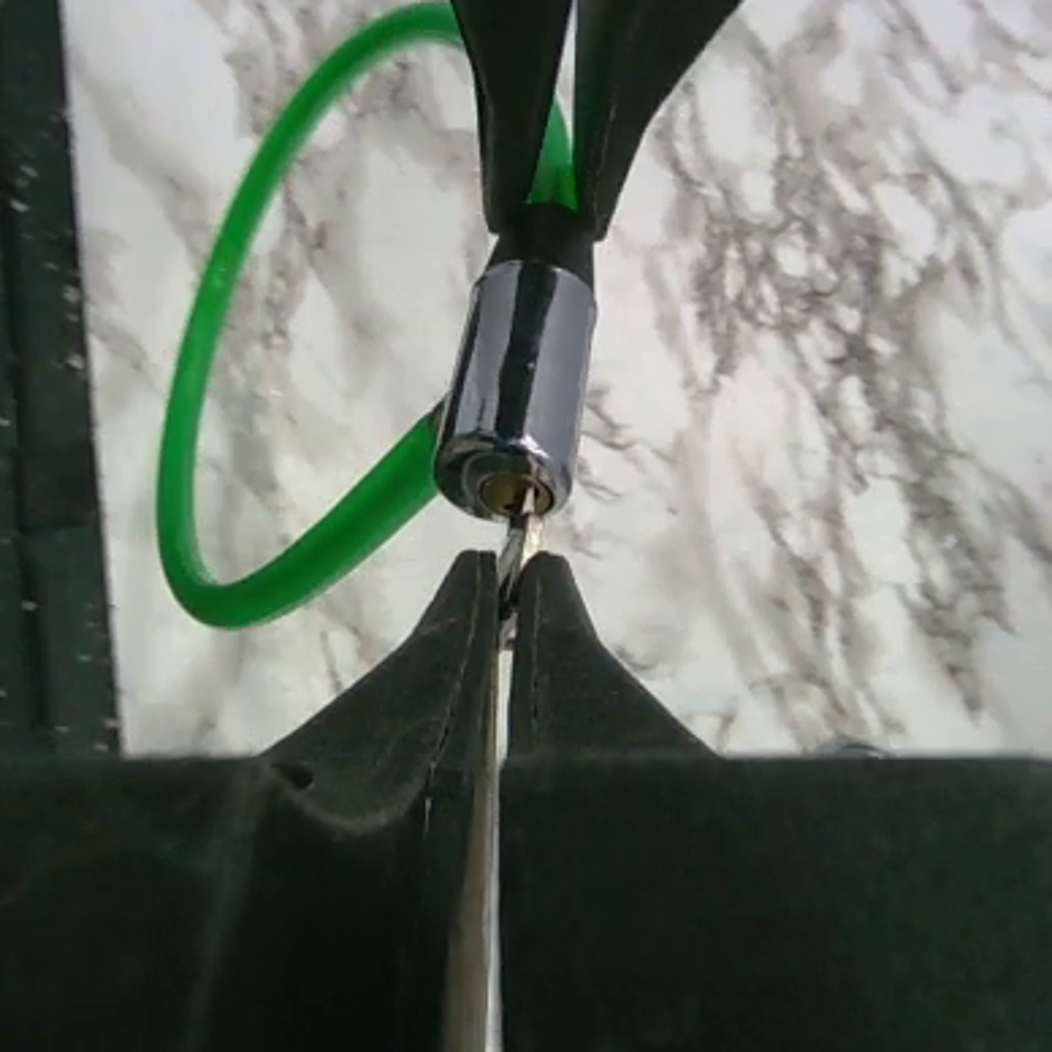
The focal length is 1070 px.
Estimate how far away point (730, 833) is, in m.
0.03
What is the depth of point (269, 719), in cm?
39.6
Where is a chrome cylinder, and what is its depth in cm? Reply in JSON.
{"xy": [513, 410], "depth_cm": 15.6}
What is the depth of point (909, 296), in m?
0.61
